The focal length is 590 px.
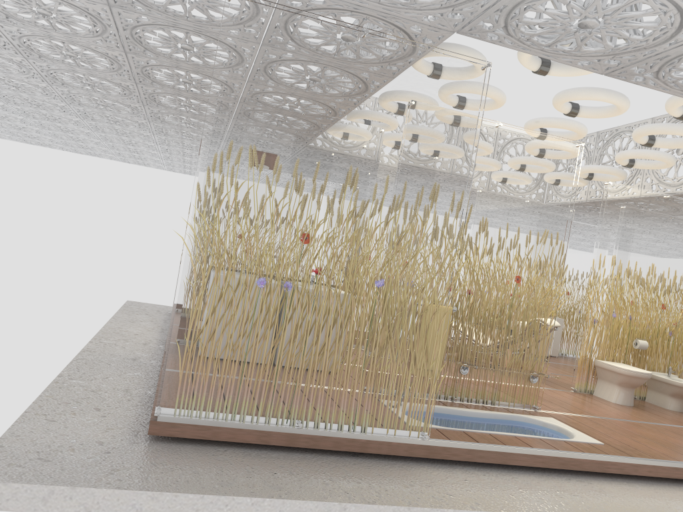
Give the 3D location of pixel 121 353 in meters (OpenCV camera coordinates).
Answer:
(-2.19, 0.97, 5.88)

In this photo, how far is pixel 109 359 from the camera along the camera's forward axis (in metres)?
5.56

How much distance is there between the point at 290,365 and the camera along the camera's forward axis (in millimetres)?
3743

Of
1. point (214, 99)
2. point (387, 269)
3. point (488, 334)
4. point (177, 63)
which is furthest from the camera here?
point (177, 63)

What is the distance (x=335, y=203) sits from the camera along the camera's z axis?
3.78m

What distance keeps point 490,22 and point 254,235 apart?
6.73ft

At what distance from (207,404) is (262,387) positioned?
1.15 ft

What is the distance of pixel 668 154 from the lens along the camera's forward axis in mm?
7348

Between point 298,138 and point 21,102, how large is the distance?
7940 mm

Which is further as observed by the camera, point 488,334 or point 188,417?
point 488,334

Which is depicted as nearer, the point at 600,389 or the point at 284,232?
the point at 284,232

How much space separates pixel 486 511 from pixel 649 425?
340cm

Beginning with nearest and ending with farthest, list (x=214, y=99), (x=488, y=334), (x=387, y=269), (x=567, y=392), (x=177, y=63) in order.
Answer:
(x=214, y=99) < (x=387, y=269) < (x=488, y=334) < (x=177, y=63) < (x=567, y=392)

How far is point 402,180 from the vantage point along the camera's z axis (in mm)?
3889

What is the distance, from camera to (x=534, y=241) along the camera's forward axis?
5561 millimetres

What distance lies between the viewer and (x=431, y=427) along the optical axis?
13.1 ft

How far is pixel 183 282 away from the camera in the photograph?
11.7ft

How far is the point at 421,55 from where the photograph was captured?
390 centimetres

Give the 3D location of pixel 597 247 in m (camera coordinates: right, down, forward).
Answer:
(3.15, -0.10, 7.27)

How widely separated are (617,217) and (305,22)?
5153 millimetres

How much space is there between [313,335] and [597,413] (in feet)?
12.4

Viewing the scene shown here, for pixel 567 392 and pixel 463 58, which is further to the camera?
pixel 567 392

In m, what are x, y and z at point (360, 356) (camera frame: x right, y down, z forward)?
(0.12, 0.65, 3.86)
